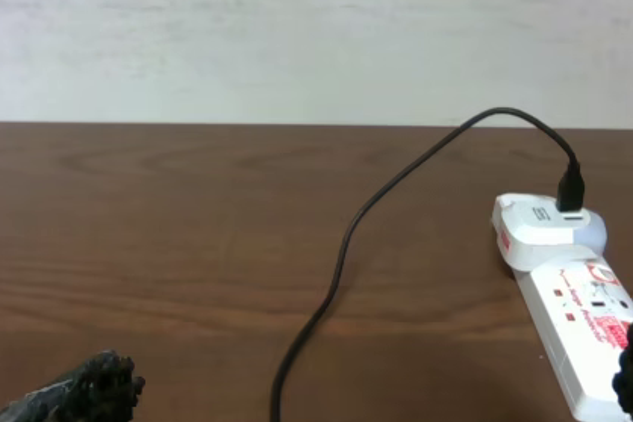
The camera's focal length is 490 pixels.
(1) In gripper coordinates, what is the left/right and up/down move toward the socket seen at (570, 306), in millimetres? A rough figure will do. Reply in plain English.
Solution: In the gripper's own frame, pointing the fingers straight at the socket seen at (570, 306) calls for a shift of 134 mm to the right and 118 mm down.
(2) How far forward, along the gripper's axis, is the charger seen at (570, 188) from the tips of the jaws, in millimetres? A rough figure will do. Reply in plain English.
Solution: The forward offset of the charger seen at (570, 188) from the gripper's fingertips along the tool axis is 245 mm.
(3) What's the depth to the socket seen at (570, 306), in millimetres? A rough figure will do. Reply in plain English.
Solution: The estimated depth of the socket seen at (570, 306) from the camera is 314 mm.
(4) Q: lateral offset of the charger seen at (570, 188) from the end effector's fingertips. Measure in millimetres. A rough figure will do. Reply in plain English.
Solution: To line the gripper up with the charger seen at (570, 188), it needs to move 145 mm to the right.
